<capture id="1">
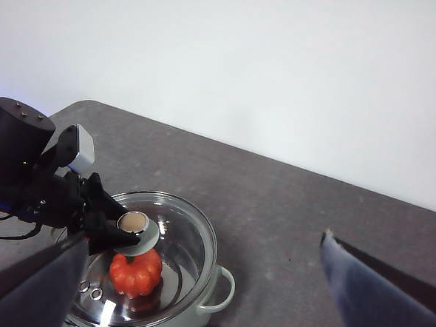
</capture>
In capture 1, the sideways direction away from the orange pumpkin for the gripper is right.
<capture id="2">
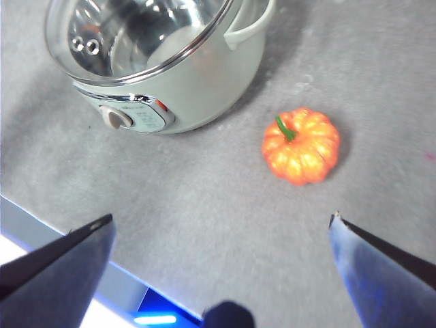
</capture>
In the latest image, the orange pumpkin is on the right.
